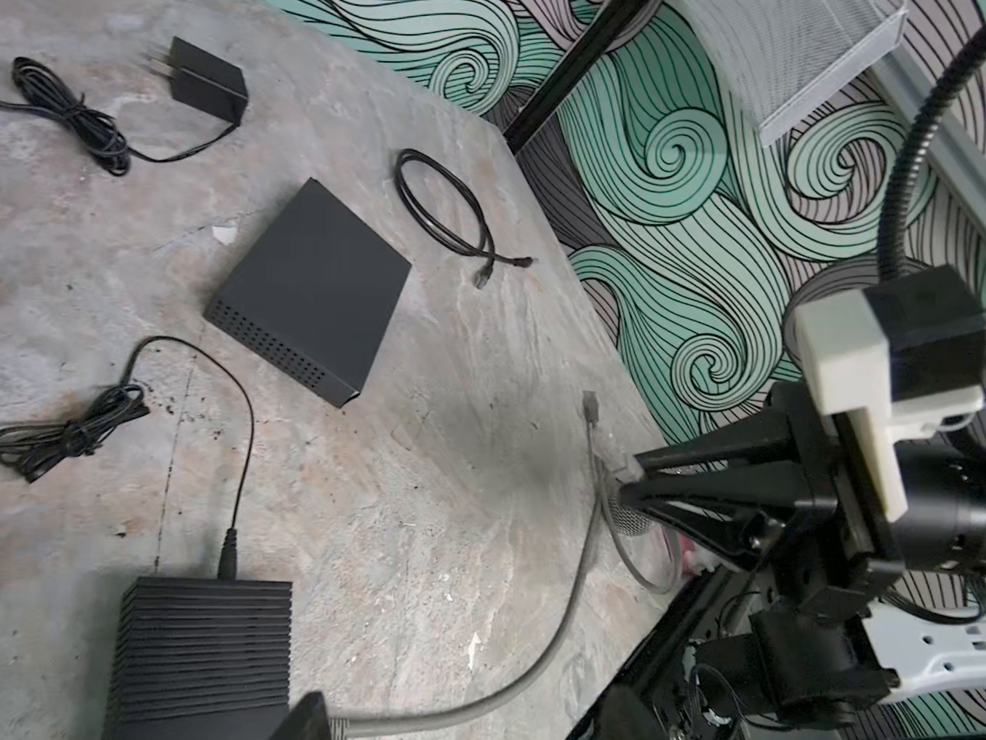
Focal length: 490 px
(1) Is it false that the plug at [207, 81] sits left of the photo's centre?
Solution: no
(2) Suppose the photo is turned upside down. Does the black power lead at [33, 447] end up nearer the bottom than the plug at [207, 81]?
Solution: no
